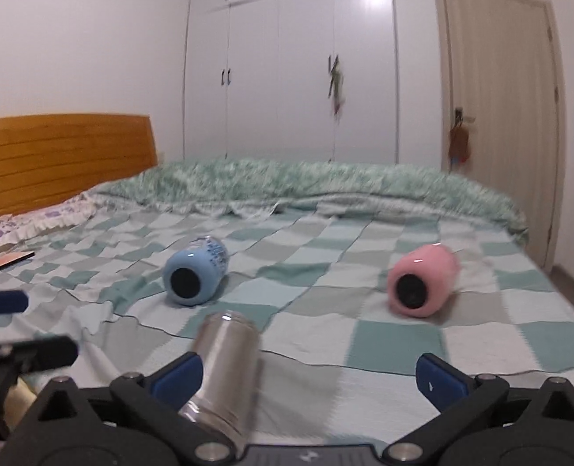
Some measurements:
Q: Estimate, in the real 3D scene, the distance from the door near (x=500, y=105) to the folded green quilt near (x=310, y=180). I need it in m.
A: Roughly 1.61m in a straight line.
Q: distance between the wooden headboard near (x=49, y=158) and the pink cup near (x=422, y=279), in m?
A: Approximately 1.86m.
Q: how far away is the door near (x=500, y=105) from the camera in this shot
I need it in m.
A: The door near (x=500, y=105) sits about 1.74m away.
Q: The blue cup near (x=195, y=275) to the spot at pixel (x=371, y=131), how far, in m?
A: I get 1.97m.
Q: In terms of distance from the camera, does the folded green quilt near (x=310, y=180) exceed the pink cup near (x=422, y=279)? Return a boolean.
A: True
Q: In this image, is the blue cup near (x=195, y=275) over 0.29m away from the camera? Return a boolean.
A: True
